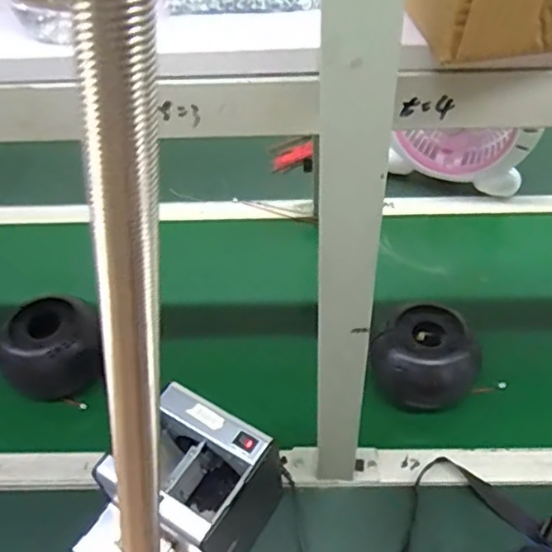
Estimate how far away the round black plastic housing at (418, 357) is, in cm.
75.1
